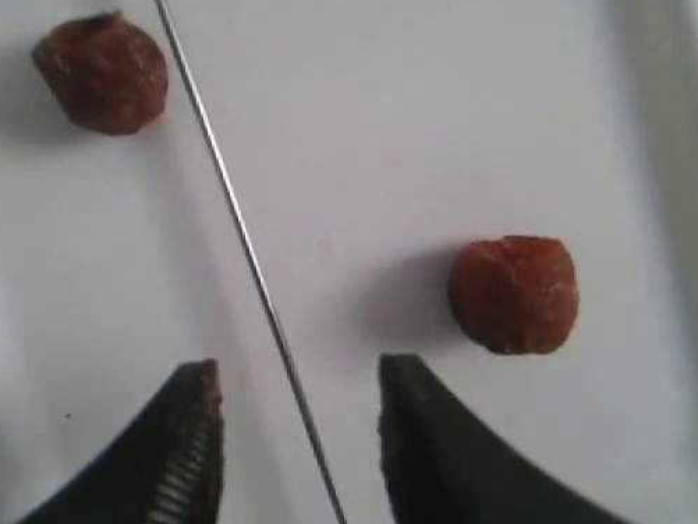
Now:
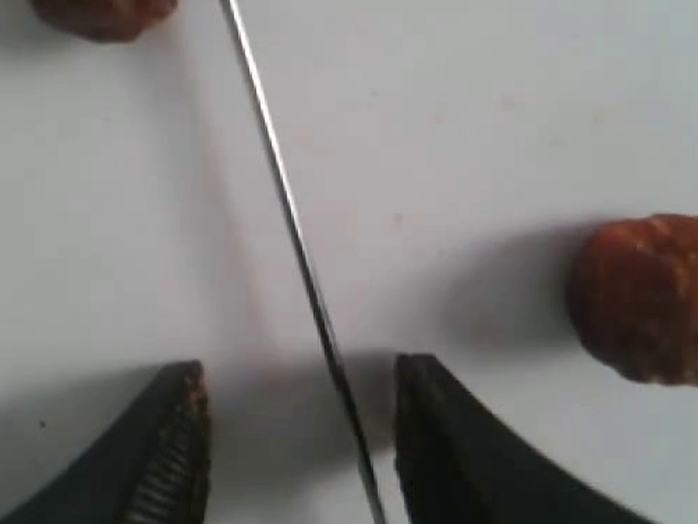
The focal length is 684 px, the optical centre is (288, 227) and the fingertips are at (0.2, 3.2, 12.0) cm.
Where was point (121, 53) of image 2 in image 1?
[128, 142]
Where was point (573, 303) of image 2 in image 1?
[452, 301]
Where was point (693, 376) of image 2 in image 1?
[532, 347]
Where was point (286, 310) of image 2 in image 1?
[246, 315]
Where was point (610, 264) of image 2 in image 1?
[472, 270]
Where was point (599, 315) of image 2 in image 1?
[467, 306]
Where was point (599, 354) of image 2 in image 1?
[472, 336]
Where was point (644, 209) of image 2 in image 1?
[496, 233]
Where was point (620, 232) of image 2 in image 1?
[480, 249]
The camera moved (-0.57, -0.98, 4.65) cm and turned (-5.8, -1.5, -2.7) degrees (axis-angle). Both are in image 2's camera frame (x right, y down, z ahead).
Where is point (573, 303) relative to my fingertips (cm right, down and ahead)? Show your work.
Same point in image 1: (452, 301)
Lens distortion: small
With the camera's turn undone = (452, 301) rotated by (5.8, 1.5, 2.7) degrees = (468, 240)
Shift in x = 468 − 573 = -105 px
Pixels from centre = 468 − 288 = 180 px
Depth = (focal length × move right − pixels from centre × move ahead) / shift = (684 × (-0.57) − 180 × 4.65) / (-105) = (-389.88 − 837) / (-105) = -1226.88 / (-105) = 11.7 cm
Right of the camera = (x − centre x) × depth / focal length = (573 − 288) × 11.7 / 684 = 4.9 cm
Down from the camera = (y − centre y) × depth / focal length = (303 − 227) × 11.7 / 684 = 1.3 cm
From the fingertips = (right, down, depth) − fingertips = (4.9, 1.3, 11.7) − (0.2, 3.2, 12.0) = (4.7, -1.9, -0.3) cm
Between the fingers? no
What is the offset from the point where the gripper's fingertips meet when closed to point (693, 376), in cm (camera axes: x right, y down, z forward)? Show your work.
Same point in image 1: (532, 347)
Lens distortion: small
With the camera's turn undone = (532, 347) rotated by (5.8, 1.5, 2.7) degrees = (545, 289)
Shift in x = 545 − 693 = -148 px
Pixels from centre = 545 − 288 = 257 px
Depth = (focal length × move right − pixels from centre × move ahead) / shift = (684 × (-0.57) − 257 × 4.65) / (-148) = (-389.88 − 1195.05) / (-148) = -1584.93 / (-148) = 10.7 cm
Right of the camera = (x − centre x) × depth / focal length = (693 − 288) × 10.7 / 684 = 6.3 cm
Down from the camera = (y − centre y) × depth / focal length = (376 − 227) × 10.7 / 684 = 2.3 cm
From the fingertips = (right, down, depth) − fingertips = (6.3, 2.3, 10.7) − (0.2, 3.2, 12.0) = (6.1, -0.9, -1.3) cm
Between the fingers? no
